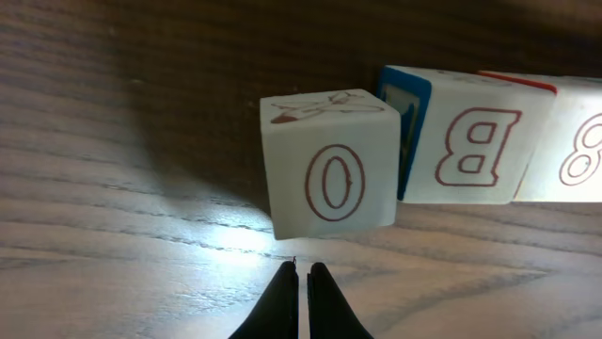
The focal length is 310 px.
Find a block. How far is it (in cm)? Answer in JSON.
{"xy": [331, 130], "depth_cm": 6.1}
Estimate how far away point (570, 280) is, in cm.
14.2
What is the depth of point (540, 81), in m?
0.074
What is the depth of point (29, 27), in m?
0.074
